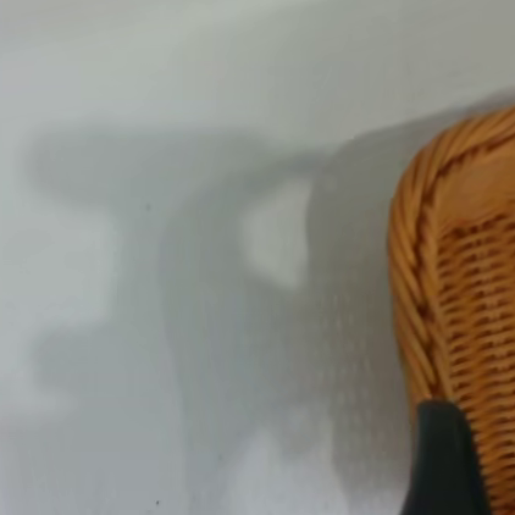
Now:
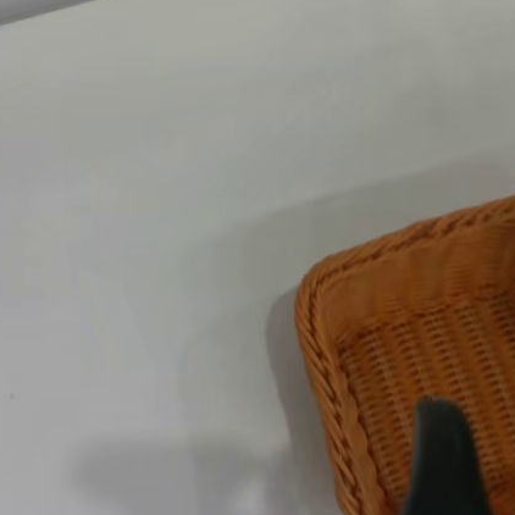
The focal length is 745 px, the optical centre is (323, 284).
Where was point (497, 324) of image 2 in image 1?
out of view
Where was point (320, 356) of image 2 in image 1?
[422, 301]
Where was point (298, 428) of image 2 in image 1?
[340, 350]
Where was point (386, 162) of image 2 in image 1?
out of view
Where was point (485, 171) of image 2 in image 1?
out of view
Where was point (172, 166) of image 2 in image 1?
out of view
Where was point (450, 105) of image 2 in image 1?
out of view
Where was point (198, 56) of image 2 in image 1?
out of view
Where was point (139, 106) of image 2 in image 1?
out of view
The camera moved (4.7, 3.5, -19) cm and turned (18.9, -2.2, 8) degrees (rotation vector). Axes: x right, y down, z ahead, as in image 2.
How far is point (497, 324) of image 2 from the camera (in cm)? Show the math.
Match in image 1: out of view, so can't triangulate
Depth by eye ≈ 50.9 cm
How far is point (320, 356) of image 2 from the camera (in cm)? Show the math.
Match in image 1: (422, 301)
Lens distortion: small
Corrected for the turn = (422, 301) rotated by (-18.9, 2.2, -8) degrees = (478, 541)
Shift in y = 541 - 356 = 185 px
Pixels from centre = 541 - 284 = 257 px
Depth = (focal length * move down - pixels from centre * move ahead) / shift = (745 * 3.5 - 257 * (-19)) / 185 = (2607.5 - (-4883)) / 185 = 7490.5 / 185 = 40.5 cm
